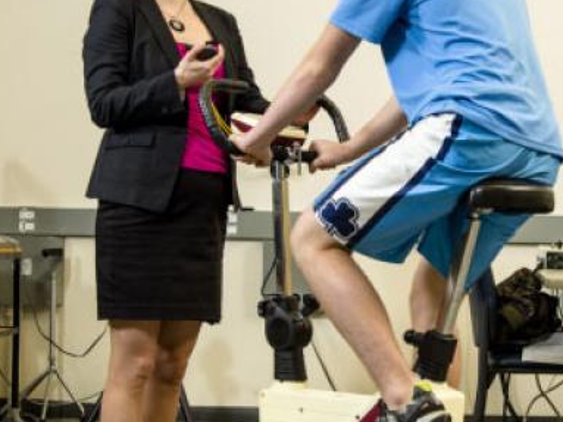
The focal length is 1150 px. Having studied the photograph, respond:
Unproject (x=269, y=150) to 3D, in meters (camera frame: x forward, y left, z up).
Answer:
(2.26, 0.02, 0.12)

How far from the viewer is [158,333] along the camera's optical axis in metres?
2.57

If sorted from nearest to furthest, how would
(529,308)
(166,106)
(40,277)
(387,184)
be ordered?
(387,184) < (166,106) < (529,308) < (40,277)

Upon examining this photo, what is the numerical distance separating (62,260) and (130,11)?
8.14 feet

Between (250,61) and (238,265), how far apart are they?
881 millimetres

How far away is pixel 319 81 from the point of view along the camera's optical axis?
6.62 ft

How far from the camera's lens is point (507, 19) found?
1.98 meters

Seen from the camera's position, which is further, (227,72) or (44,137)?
(44,137)

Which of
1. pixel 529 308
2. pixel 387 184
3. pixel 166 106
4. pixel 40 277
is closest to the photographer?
pixel 387 184

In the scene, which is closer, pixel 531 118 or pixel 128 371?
pixel 531 118

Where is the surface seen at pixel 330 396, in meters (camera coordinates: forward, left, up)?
(2.08, -0.09, -0.33)

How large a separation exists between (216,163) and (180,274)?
259mm

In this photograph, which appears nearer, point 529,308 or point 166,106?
point 166,106

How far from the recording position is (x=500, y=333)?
365cm

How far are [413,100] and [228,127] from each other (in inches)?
19.5

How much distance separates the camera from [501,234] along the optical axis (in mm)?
2070

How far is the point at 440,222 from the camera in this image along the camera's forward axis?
212cm

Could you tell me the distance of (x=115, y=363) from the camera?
253 cm

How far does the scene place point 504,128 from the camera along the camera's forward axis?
1.91m

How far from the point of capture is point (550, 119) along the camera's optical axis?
2023 mm

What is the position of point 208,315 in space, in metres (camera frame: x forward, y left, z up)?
(2.58, 0.16, -0.23)

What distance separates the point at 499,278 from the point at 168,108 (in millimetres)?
2708

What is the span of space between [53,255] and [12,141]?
2.05 ft
